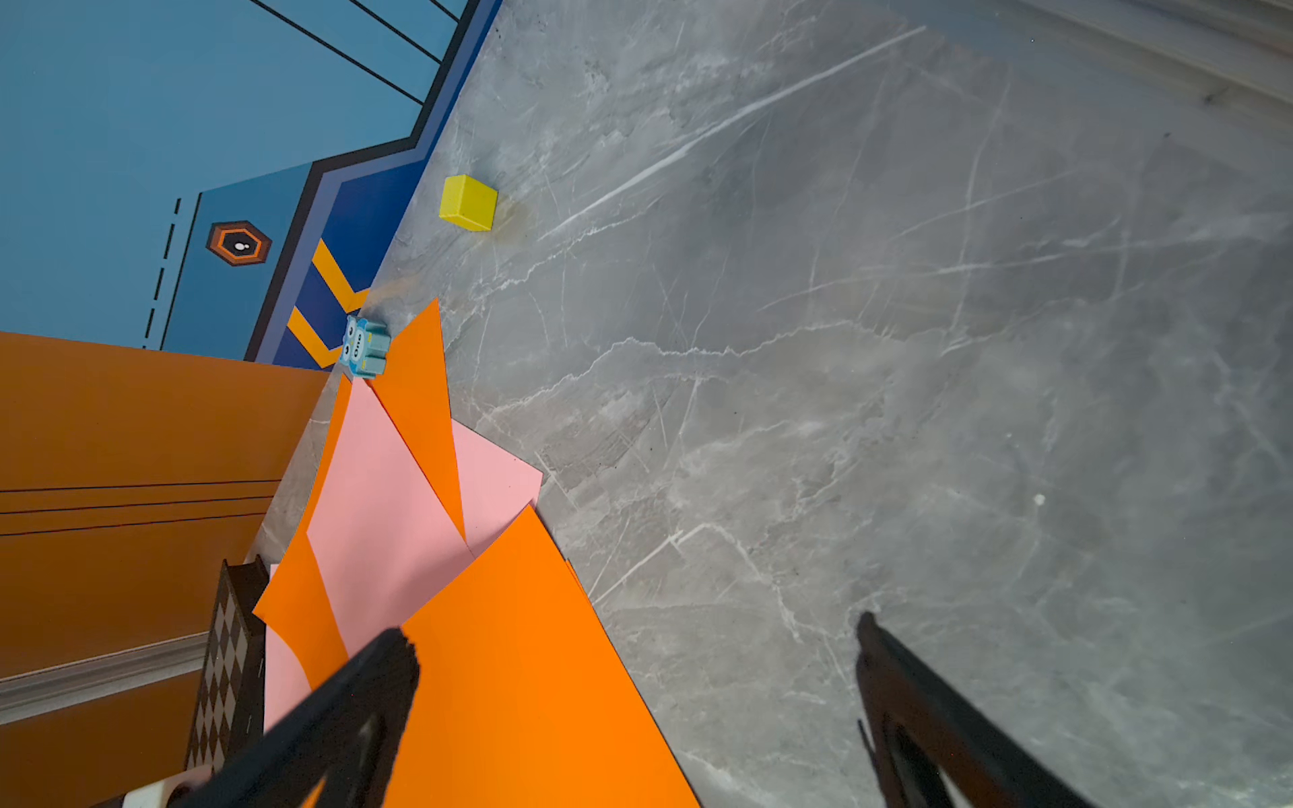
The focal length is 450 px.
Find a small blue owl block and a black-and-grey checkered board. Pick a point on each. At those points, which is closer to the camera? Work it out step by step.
Small blue owl block: at (366, 343), depth ~ 44.9 cm
Black-and-grey checkered board: at (231, 688), depth ~ 55.4 cm
Depths: 44.9 < 55.4
Answer: small blue owl block
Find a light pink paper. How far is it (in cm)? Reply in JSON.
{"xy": [388, 545], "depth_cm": 42.0}
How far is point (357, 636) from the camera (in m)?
0.44
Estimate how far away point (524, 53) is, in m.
0.36
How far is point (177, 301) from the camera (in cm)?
43.4
